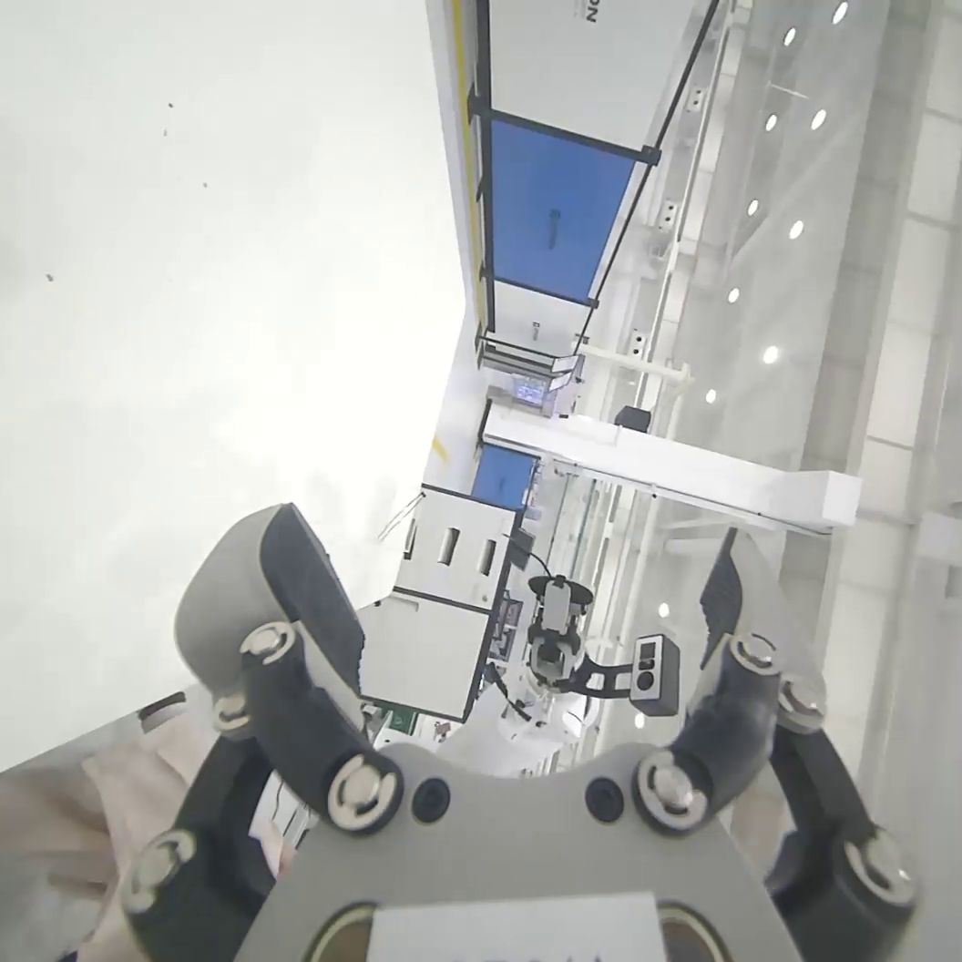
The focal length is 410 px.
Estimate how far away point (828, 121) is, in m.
4.556
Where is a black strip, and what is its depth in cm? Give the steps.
Position in the image: (648, 155)
Edge pixels: (490, 116), (659, 158)
Size in pixels = sqrt((659 - 490)**2 + (158 - 116)**2) = 174 px
Real size ~ 92.3 cm
Depth = focal length * real size / size in pixels = 410 * 92.3 / 174 = 217.5 cm
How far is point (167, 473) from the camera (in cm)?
21.3
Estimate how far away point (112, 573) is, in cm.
19.5
